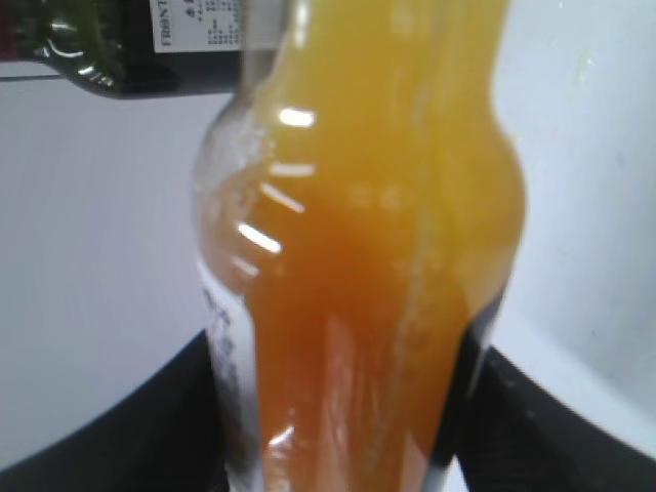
**Question:** Which is further off, point x=104, y=178 or point x=520, y=74?
**Answer:** point x=104, y=178

**Question:** If I'm looking through this camera, how far away is point x=538, y=191? In inches, please.
**Answer:** 8.2

**Question:** please estimate depth for point x=570, y=73
In inches, please.
**Answer:** 7.3

**Question:** What distance separates point x=538, y=327 from the camera? In inches, please.
**Answer:** 8.7

**Question:** Which lies at a shorter distance from the camera: point x=152, y=36 or point x=185, y=193?
**Answer:** point x=152, y=36

**Question:** I want to know how far point x=152, y=36 is from point x=538, y=191. In inches, please.
**Answer:** 6.2

**Question:** Can you estimate how far point x=520, y=74 is from point x=538, y=327? In inches, please.
**Answer:** 4.2

